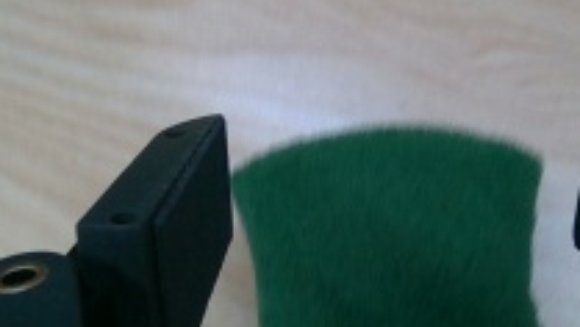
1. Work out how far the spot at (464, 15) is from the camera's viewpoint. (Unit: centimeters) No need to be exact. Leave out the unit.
19
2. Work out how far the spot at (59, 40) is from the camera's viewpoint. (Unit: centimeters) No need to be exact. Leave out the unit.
21
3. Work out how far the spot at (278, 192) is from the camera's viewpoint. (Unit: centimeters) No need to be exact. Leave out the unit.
14
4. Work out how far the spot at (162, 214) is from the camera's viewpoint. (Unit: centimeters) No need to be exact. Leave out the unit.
8
